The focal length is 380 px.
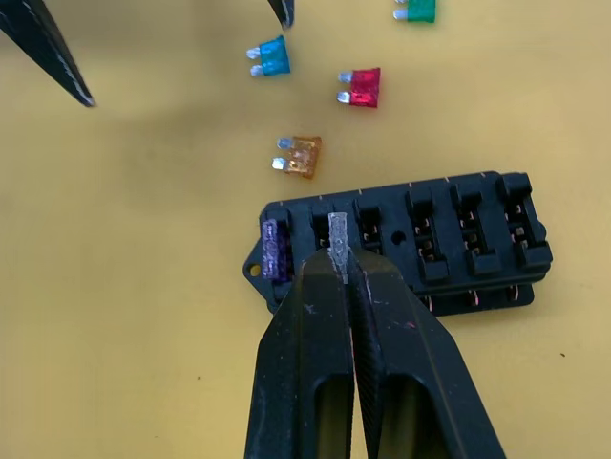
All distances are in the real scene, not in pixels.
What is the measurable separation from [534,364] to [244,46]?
18.1 cm

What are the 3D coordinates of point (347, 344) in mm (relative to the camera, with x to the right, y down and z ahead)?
(7, 19, 61)

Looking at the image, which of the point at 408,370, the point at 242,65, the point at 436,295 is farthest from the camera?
the point at 242,65

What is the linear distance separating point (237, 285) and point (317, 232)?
1.51 inches

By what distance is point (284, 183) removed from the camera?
0.16 metres

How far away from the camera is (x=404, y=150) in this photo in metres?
0.15

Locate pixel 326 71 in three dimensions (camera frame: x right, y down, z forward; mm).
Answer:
(11, -71, 168)

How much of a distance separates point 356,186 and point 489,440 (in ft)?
0.37

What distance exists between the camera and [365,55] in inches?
6.60

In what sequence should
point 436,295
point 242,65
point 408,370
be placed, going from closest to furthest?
point 408,370 → point 436,295 → point 242,65

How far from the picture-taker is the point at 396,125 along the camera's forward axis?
0.516 feet

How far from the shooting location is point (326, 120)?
16.2 cm

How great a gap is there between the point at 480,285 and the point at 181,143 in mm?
135

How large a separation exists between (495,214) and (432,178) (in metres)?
0.03

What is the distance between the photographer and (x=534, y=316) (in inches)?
5.37

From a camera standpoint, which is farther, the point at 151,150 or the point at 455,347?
the point at 151,150

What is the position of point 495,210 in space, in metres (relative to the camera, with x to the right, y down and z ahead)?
(0.071, -0.006, 0.134)

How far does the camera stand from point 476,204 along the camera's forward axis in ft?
0.44

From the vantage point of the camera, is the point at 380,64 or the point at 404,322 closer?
the point at 404,322

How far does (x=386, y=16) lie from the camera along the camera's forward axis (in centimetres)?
17.3

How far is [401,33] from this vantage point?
0.17 metres

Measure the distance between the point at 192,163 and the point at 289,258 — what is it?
64 millimetres

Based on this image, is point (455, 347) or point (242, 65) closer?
point (455, 347)
